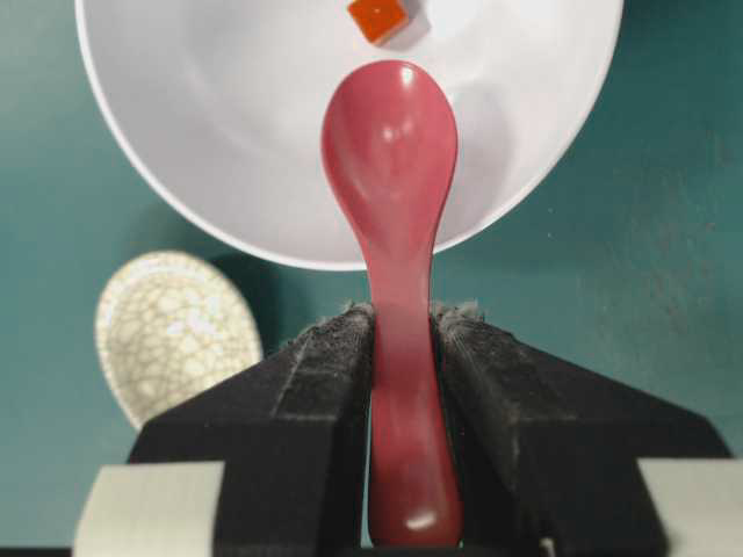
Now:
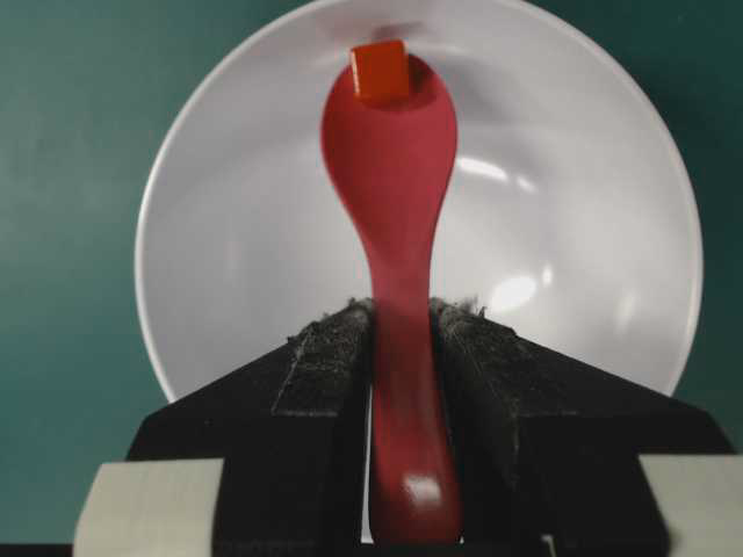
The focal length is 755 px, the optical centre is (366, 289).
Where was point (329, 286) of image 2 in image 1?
[278, 48]
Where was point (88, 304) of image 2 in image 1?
[47, 88]
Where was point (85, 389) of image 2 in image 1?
[51, 174]
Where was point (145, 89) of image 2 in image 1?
out of view
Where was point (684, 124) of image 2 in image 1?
out of view
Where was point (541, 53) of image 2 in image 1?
out of view
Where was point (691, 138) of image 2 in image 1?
out of view
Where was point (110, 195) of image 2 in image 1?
out of view
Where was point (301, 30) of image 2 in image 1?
out of view
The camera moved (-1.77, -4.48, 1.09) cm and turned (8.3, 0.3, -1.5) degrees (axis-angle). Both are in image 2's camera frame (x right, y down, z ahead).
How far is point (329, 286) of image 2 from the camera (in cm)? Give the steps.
Match in image 1: (278, 48)
Lens distortion: small
Without the rotation = (278, 48) rotated by (-8.3, -0.3, 1.5) degrees = (282, 162)
Disparity in y = 162 - 286 = -124 px
Pixels from centre = 162 - 289 = -127 px
Depth = (focal length × move down - pixels from centre × move ahead) / disparity = (755 × (-4.48) - (-127) × 1.09) / (-124) = (-3382.4 - (-138.43)) / (-124) = -3243.97 / (-124) = 26.2 cm
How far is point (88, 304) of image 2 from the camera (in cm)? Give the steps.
Match in image 1: (47, 88)
Lens distortion: small
Without the rotation = (47, 88) rotated by (-8.3, -0.3, 1.5) degrees = (55, 193)
Disparity in y = 193 - 304 = -111 px
Pixels from centre = 193 - 289 = -96 px
Depth = (focal length × move down - pixels from centre × move ahead) / disparity = (755 × (-4.48) - (-96) × 1.09) / (-111) = (-3382.4 - (-104.64)) / (-111) = -3277.76 / (-111) = 29.5 cm
